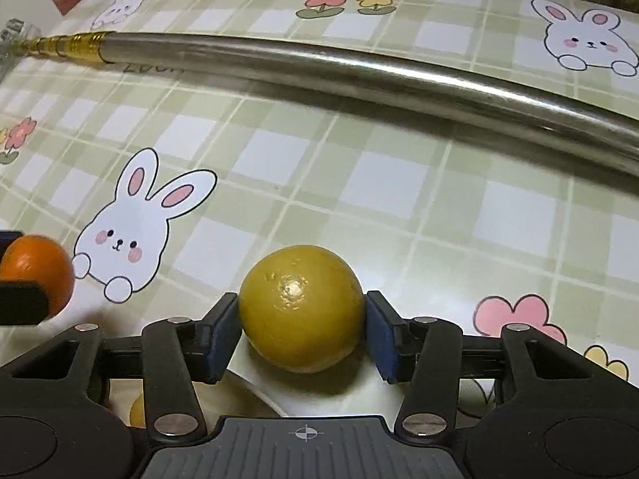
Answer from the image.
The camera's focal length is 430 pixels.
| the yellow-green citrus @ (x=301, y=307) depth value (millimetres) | 126 |
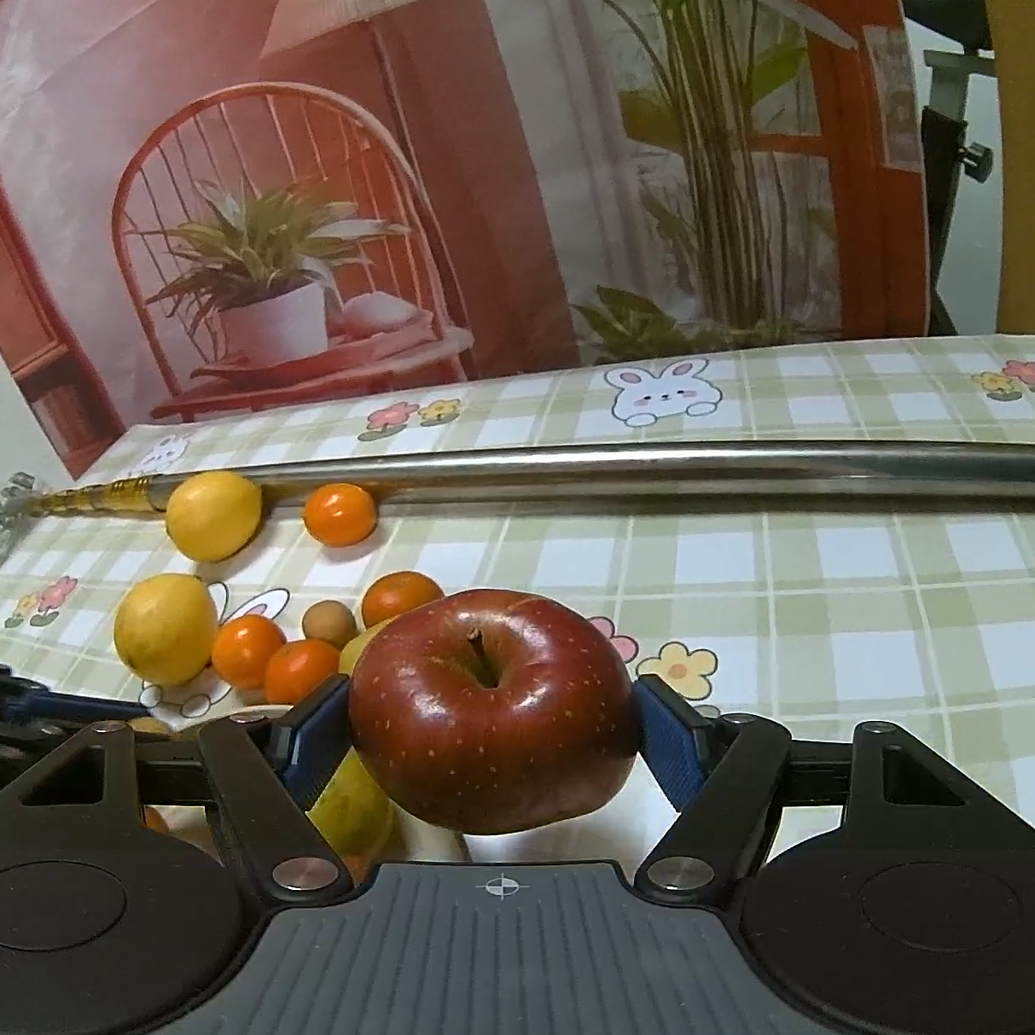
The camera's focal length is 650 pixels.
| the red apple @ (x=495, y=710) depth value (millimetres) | 115 |
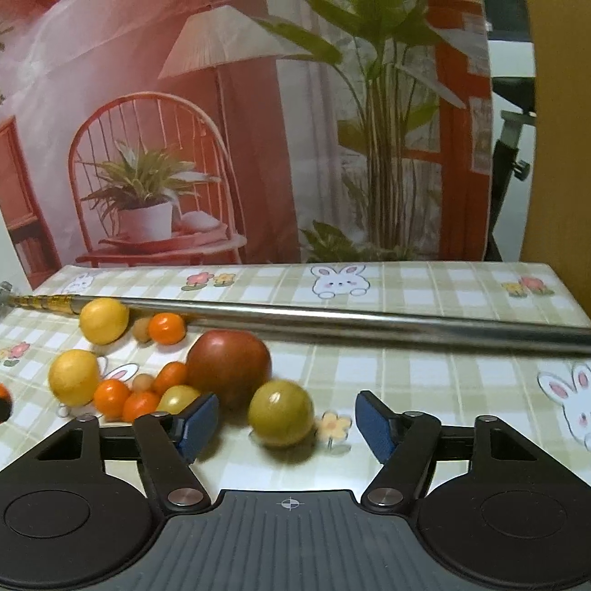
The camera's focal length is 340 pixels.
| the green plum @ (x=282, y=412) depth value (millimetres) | 226 |
